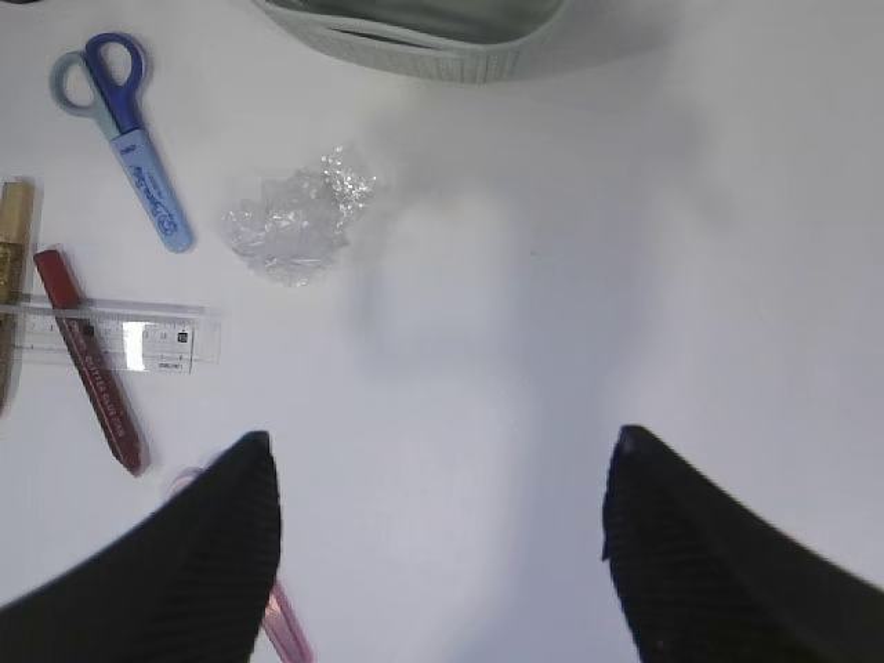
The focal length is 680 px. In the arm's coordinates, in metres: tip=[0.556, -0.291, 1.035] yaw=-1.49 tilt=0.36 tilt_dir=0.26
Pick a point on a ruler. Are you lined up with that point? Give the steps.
Ruler: pixel (145, 339)
Going straight down, the gripper lands at: (458, 320)
Error right in the image ≈ -0.168 m
Error up in the image ≈ -0.010 m
Image right, in the arm's axes = (cos(yaw), sin(yaw)) = (cos(-1.49), sin(-1.49)) = (0.081, -0.997)
Image up, in the arm's axes = (-sin(yaw), cos(yaw)) = (0.997, 0.081)
Move = error right × image right + error up × image up = -0.168 × (0.081, -0.997) + (-0.010) × (0.997, 0.081) = (-0.024, 0.167) m
Target = tip + move = (0.556, -0.291) + (-0.024, 0.167) = (0.532, -0.124) m
Distance to move = √((-0.024)² + 0.167²) = 0.169 m
Lined up (within 0.02 m)? 0.169 ≥ 0.02, so no
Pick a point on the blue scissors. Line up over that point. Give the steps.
Blue scissors: pixel (112, 109)
Going straight down, the gripper lands at: (458, 320)
Error right in the image ≈ -0.186 m
Error up in the image ≈ 0.112 m
Image right, in the arm's axes = (cos(yaw), sin(yaw)) = (cos(-1.49), sin(-1.49)) = (0.081, -0.997)
Image up, in the arm's axes = (-sin(yaw), cos(yaw)) = (0.997, 0.081)
Move = error right × image right + error up × image up = -0.186 × (0.081, -0.997) + 0.112 × (0.997, 0.081) = (0.097, 0.195) m
Target = tip + move = (0.556, -0.291) + (0.097, 0.195) = (0.653, -0.096) m
Distance to move = √(0.097² + 0.195²) = 0.218 m
Already lined up (within 0.02 m)? 0.218 ≥ 0.02, so no
